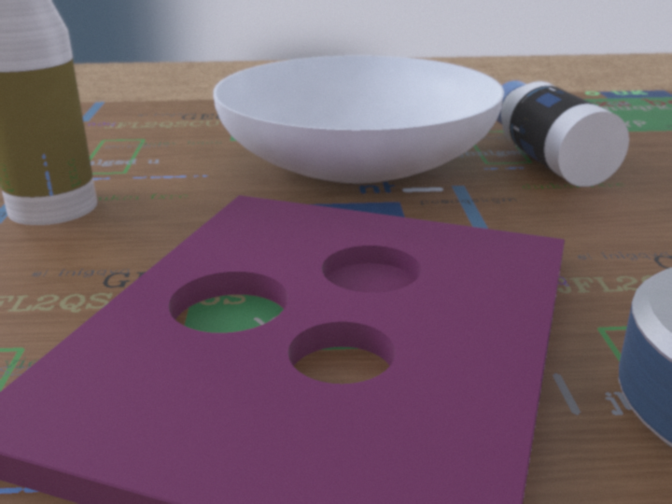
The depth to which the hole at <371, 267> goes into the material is 0.01 meters.
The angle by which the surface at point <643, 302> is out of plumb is 46°.
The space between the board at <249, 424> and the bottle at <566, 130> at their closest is 0.09 meters.
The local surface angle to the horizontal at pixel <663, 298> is 0°.
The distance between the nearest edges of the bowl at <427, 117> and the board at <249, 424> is 0.02 meters.
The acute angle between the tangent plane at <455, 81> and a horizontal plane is 74°.
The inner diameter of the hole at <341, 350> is 0.04 meters.
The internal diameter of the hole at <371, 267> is 0.04 meters.
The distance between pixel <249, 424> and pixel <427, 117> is 0.31 meters.
